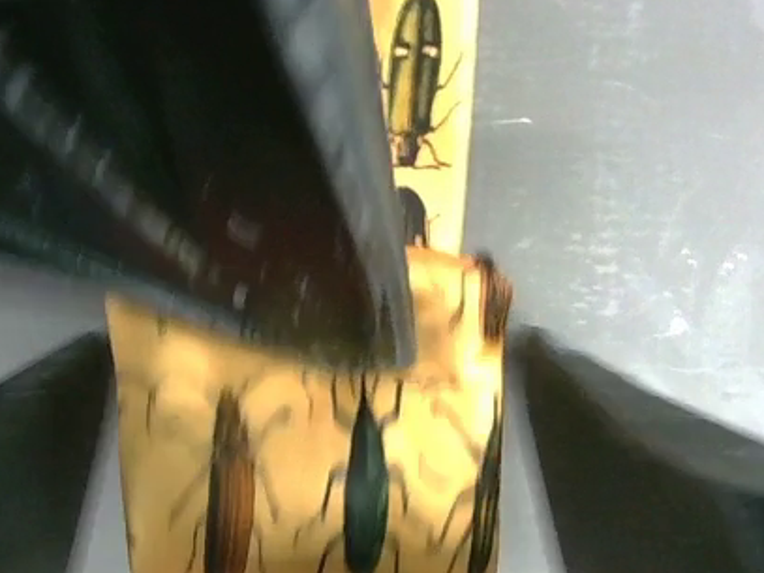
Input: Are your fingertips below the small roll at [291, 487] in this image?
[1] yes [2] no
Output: 2
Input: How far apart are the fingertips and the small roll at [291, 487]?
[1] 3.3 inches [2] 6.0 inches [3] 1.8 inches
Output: 3
